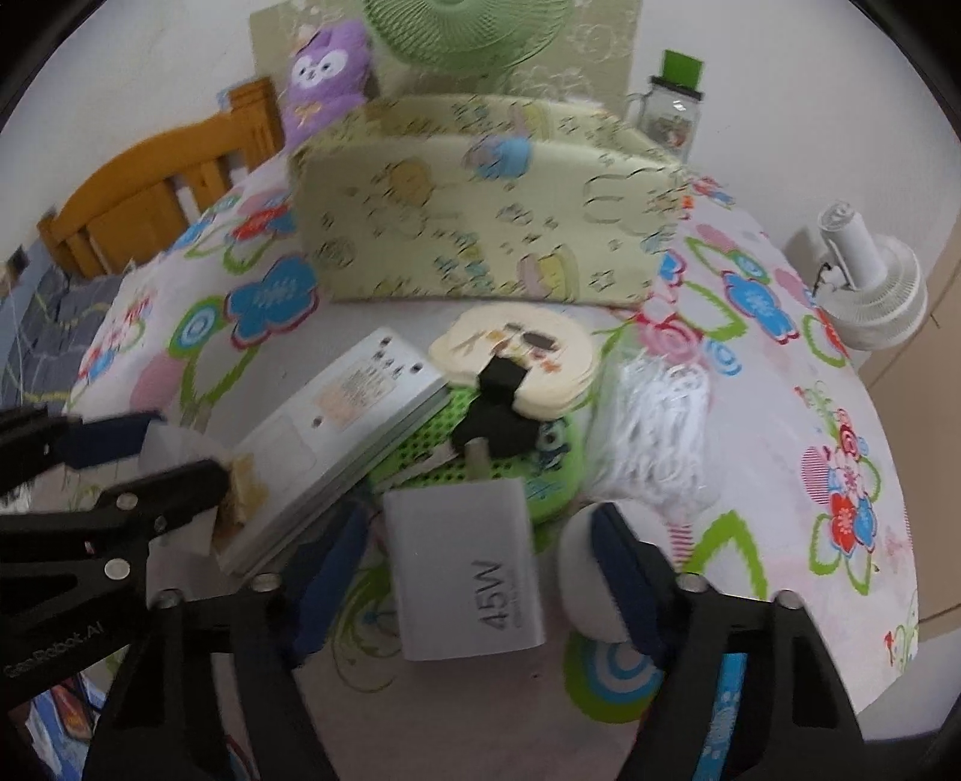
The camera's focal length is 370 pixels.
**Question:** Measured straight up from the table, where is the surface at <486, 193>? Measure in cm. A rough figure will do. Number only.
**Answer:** 7

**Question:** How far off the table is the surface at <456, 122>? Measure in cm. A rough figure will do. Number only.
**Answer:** 7

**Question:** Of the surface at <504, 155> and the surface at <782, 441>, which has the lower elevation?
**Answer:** surface at <782, 441>

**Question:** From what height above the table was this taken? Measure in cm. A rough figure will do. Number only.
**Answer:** 14

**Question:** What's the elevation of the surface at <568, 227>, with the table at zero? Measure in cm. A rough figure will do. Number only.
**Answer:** 6

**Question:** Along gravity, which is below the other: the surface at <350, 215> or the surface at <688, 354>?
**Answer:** surface at <688, 354>

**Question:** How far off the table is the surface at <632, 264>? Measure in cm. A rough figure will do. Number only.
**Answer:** 4

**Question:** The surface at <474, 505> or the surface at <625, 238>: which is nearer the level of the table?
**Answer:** surface at <474, 505>

